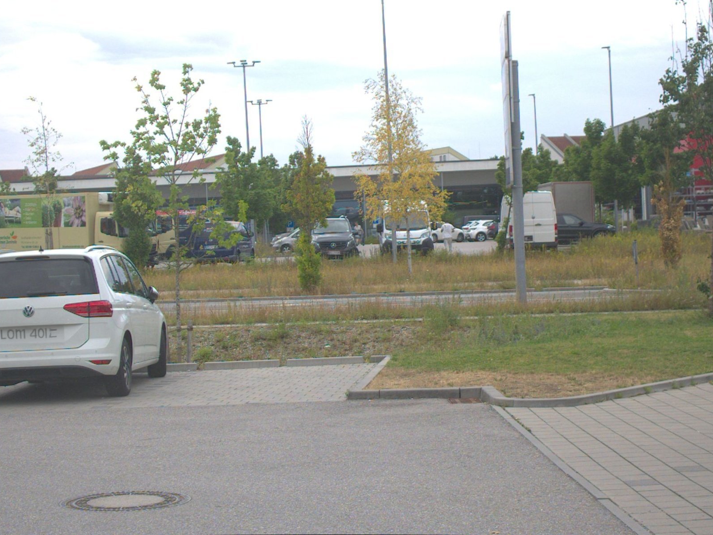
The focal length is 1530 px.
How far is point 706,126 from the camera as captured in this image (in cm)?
2420

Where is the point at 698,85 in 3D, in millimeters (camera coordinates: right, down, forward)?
(5422, -2867, 24342)

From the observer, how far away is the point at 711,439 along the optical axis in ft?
37.1

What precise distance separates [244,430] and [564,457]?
10.0ft

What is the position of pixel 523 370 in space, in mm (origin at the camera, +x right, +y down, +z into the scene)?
(1818, 1117, 16681)

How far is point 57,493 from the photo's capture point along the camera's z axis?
31.4ft

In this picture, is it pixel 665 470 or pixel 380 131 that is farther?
pixel 380 131

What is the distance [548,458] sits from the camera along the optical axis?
10.7 metres

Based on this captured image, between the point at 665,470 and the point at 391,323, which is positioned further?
the point at 391,323

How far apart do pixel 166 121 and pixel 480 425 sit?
12707 millimetres

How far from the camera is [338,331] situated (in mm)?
27978

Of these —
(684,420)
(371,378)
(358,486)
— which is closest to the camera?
(358,486)

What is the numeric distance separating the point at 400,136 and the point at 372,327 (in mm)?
26062

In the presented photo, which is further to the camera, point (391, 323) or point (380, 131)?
point (380, 131)

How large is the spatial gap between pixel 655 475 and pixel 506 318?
1812cm

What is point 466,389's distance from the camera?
15.0m

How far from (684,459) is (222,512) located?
3.48m

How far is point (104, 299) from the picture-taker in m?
15.9

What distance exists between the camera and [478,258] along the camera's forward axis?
58971 millimetres

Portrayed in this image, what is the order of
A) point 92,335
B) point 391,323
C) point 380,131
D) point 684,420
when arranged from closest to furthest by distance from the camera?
1. point 684,420
2. point 92,335
3. point 391,323
4. point 380,131

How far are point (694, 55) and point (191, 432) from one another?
14926mm

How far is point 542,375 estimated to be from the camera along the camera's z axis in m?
16.1

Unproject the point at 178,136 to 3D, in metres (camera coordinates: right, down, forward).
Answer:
(-2.85, -2.09, 24.40)
